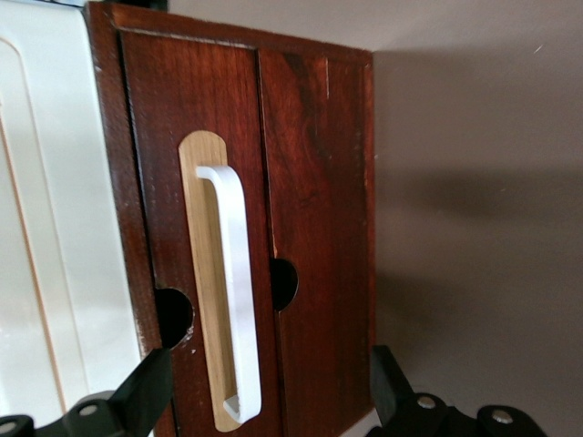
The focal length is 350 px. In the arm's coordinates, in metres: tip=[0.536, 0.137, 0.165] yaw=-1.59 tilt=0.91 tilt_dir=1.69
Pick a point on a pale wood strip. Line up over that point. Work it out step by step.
Pale wood strip: pixel (202, 273)
Going straight down, the gripper lands at: (451, 254)
Offset right in the picture ≈ -0.075 m
Offset up in the picture ≈ 0.006 m, after correcting for the viewing angle (in raw pixels, the point is below the landing spot)
Picture right, in the arm's axes = (cos(yaw), sin(yaw)) = (cos(-1.59), sin(-1.59)) = (-0.019, -1.000)
Picture up, in the arm's axes = (-sin(yaw), cos(yaw)) = (1.000, -0.019)
Move = offset right × picture right + offset up × picture up = -0.075 × (-0.019, -1.000) + 0.006 × (1.000, -0.019) = (0.007, 0.075) m
Target = tip + move = (0.536, 0.137) + (0.007, 0.075) = (0.543, 0.212) m
Length of the move = √(0.007² + 0.075²) = 0.075 m
Lined up to begin with (within 0.02 m)? 0.075 ≥ 0.02, so no
